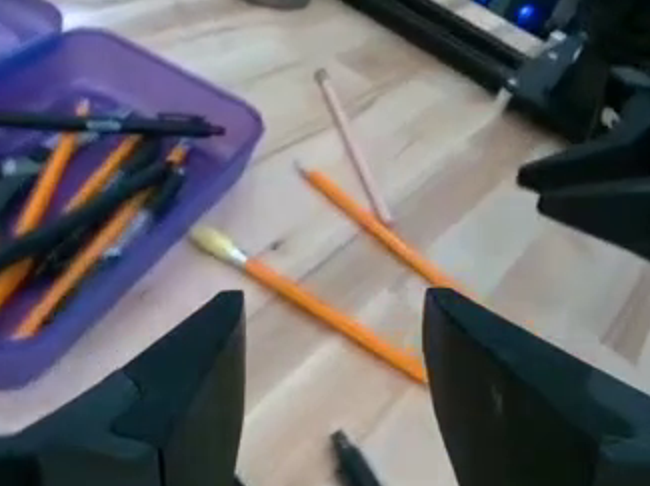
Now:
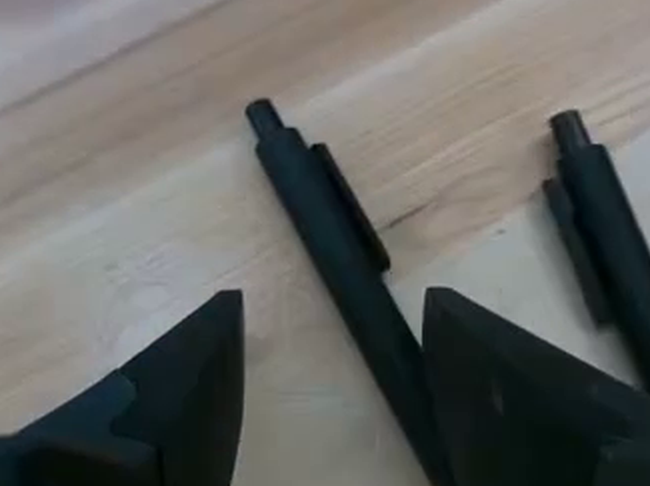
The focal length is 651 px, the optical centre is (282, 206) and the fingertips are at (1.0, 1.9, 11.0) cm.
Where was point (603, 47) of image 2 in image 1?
[341, 391]
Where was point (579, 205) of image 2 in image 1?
[353, 478]
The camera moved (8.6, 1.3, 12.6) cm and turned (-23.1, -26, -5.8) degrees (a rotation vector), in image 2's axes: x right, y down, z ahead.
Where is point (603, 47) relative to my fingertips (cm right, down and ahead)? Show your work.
Match in image 1: (341, 391)
Lens distortion: small
With the camera's turn undone = (341, 391) rotated by (23.1, 26, 5.8) degrees = (662, 149)
Shift in y = 149 - 47 = 102 px
Pixels from centre = 149 - 206 = -57 px
Depth = (focal length · move down - pixels from centre · move ahead) / shift = (651 · 1.3 - (-57) · 12.6) / 102 = (846.3 - (-718.2)) / 102 = 1564.5 / 102 = 15.3 cm
Right of the camera = (x - centre x) · depth / focal length = (603 - 282) · 15.3 / 651 = 7.5 cm
Down from the camera = (y - centre y) · depth / focal length = (47 - 206) · 15.3 / 651 = -3.7 cm
From the fingertips = (right, down, depth) - fingertips = (7.5, -3.7, 15.3) - (1.0, 1.9, 11.0) = (6.5, -5.6, 4.3) cm
Is that point where the fingertips would close? no
